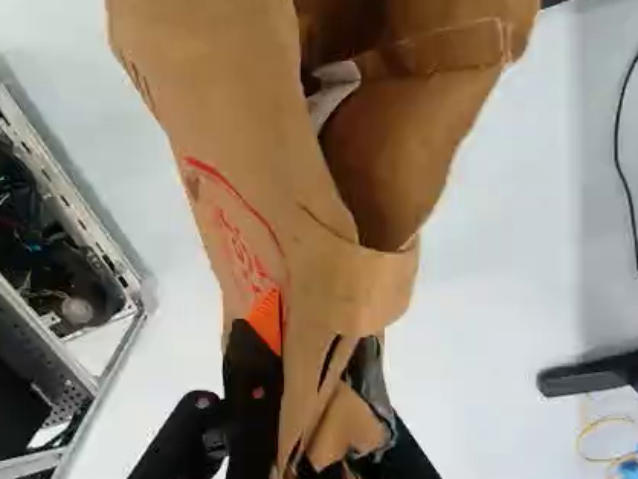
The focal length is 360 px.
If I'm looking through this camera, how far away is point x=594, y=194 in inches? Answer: 30.0 inches from the camera.
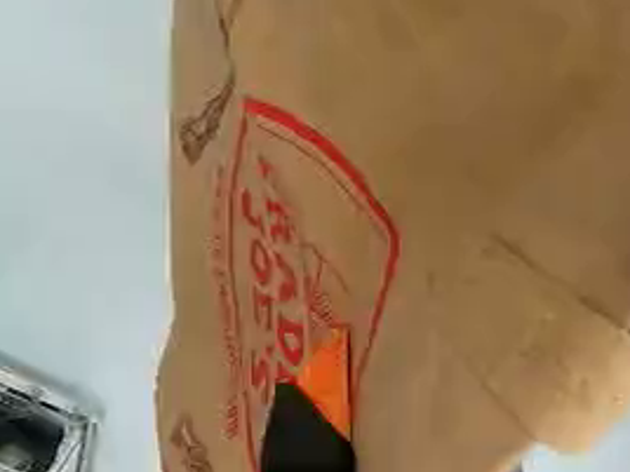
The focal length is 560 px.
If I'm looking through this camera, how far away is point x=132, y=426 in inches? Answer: 39.7 inches from the camera.
